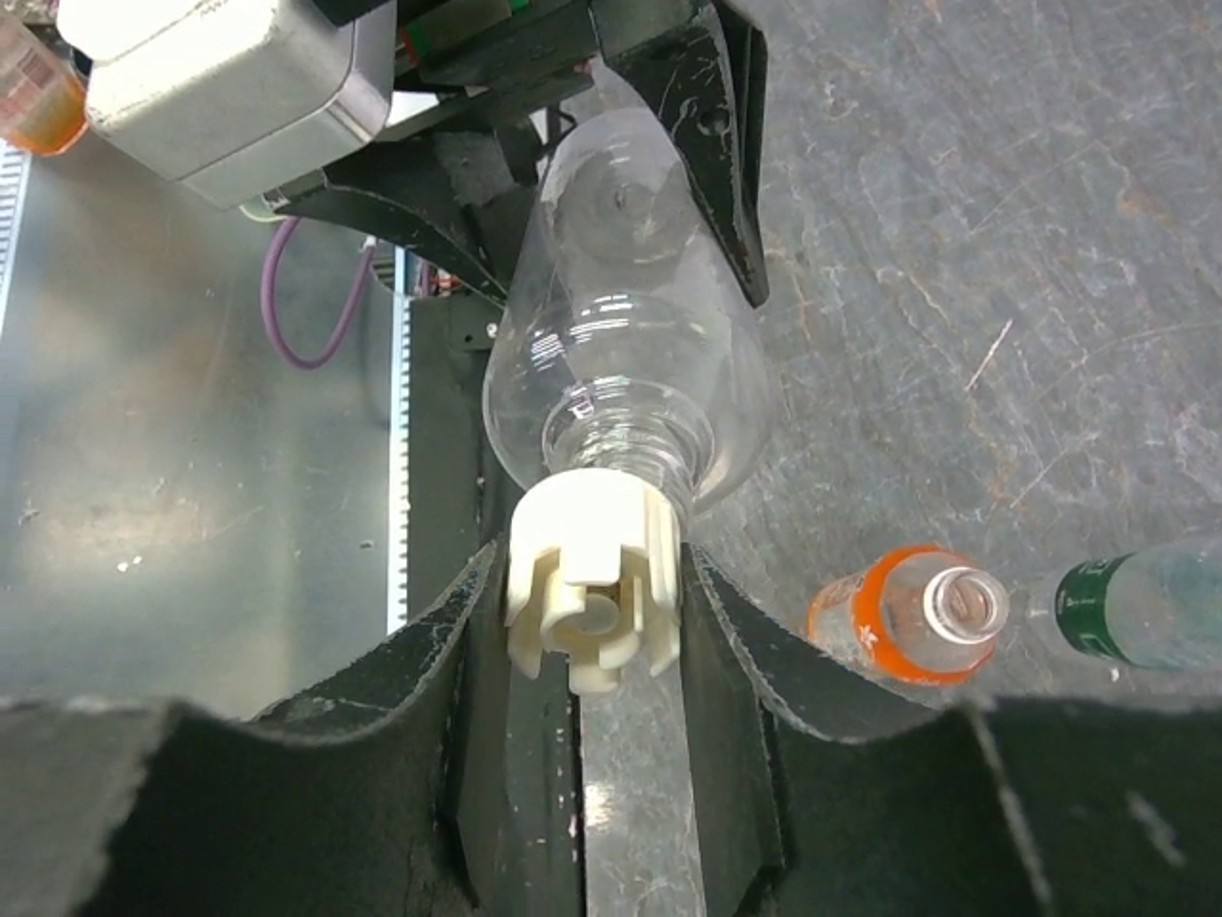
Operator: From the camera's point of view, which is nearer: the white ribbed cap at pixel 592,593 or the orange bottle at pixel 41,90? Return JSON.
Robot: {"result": "white ribbed cap"}
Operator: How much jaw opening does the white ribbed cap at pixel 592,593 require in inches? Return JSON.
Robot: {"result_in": 1.1}
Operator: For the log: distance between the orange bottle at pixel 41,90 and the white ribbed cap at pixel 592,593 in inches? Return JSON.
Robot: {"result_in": 29.4}
